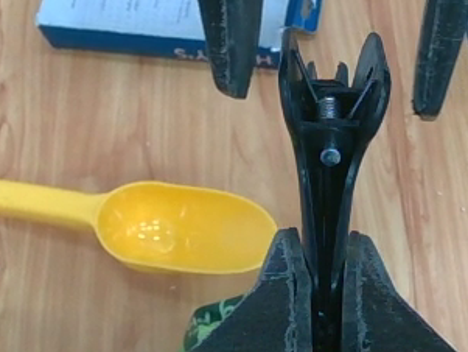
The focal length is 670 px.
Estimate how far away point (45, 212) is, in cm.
44.8
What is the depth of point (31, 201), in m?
0.452
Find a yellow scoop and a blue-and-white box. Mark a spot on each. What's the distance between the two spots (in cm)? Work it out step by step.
Yellow scoop: pixel (173, 228), depth ≈ 45.7 cm
Blue-and-white box: pixel (117, 7), depth ≈ 50.8 cm
Offset across the image ≈ 17.2 cm
Depth offset = 50.8 - 45.7 = 5.1 cm
Straight-line distance = √(offset across the image² + depth offset²) = √(17.2² + 5.1²) = 17.9 cm
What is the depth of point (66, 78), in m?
0.526
